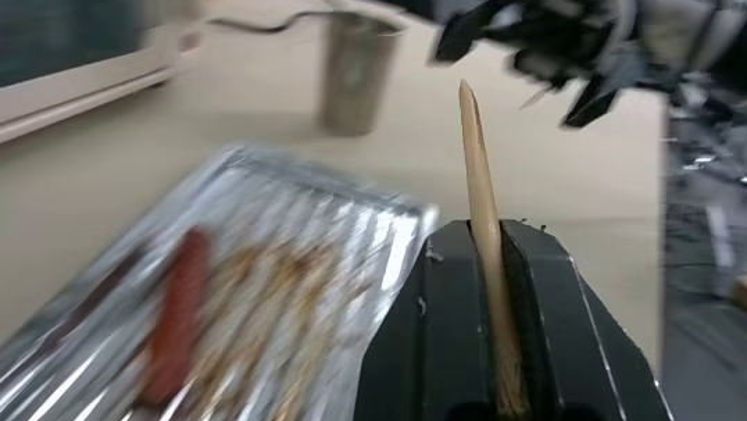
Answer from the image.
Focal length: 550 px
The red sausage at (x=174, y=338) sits 20.6 cm from the camera.
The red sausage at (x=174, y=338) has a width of 1.4 cm.
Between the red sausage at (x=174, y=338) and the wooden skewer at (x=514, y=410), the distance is 18.2 cm.
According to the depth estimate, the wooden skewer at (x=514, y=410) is 6.4 cm from the camera.
